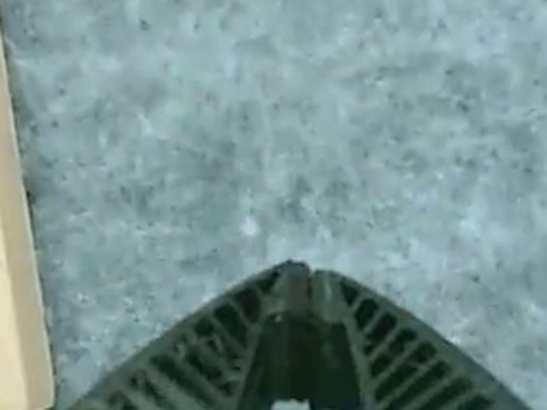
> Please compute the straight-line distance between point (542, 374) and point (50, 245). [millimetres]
approx. 86 mm
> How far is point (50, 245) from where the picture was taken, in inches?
approx. 6.2 in
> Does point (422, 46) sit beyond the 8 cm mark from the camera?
yes
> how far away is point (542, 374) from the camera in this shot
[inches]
approx. 5.1 in
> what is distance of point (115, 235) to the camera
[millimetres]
approx. 153 mm
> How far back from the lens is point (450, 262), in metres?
approx. 0.134 m
